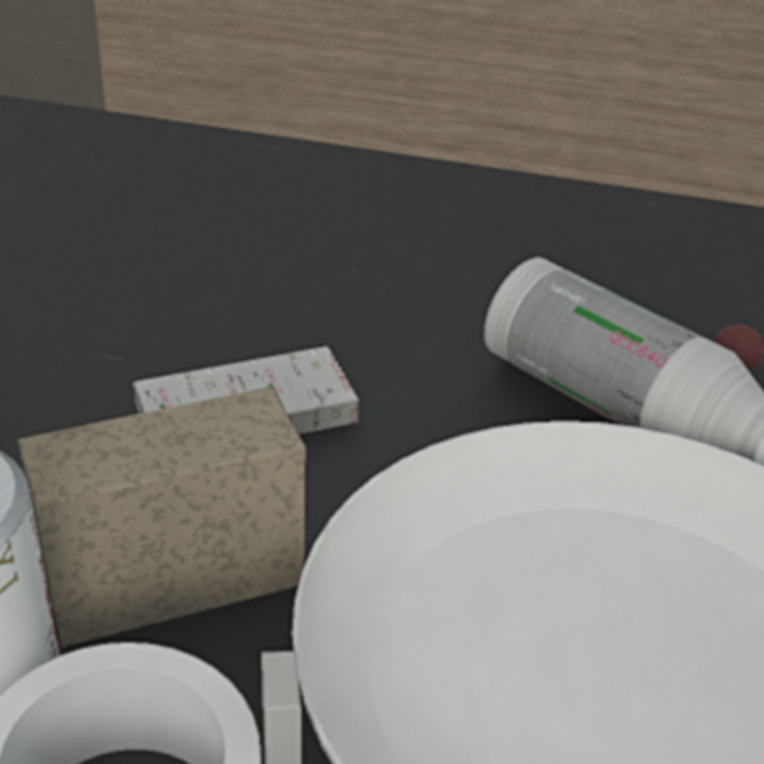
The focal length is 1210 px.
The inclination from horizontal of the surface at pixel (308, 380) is 0 deg.
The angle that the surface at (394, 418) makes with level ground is 0 deg.
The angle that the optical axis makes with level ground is 37 deg.
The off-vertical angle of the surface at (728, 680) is 90 deg.
